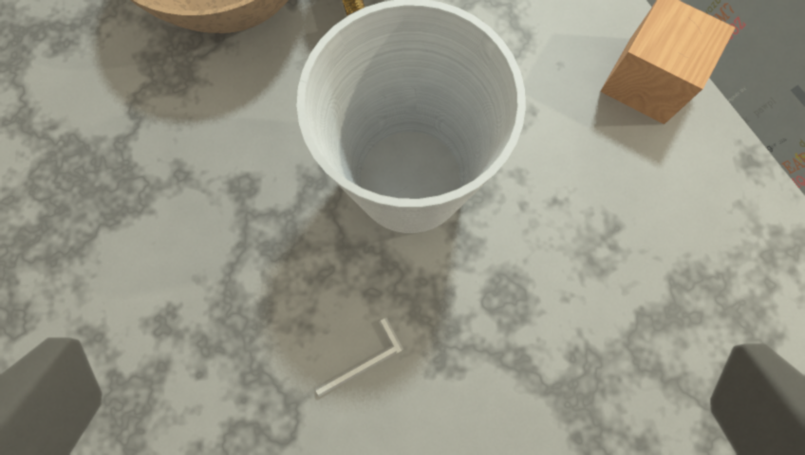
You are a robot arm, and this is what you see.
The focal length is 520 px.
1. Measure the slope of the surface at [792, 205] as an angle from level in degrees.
About 0°
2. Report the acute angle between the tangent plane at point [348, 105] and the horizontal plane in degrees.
About 82°
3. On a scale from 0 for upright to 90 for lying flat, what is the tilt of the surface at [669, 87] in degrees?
About 0°
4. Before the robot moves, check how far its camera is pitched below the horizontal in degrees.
About 76°
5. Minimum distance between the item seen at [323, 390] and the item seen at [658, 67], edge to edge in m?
About 0.180 m
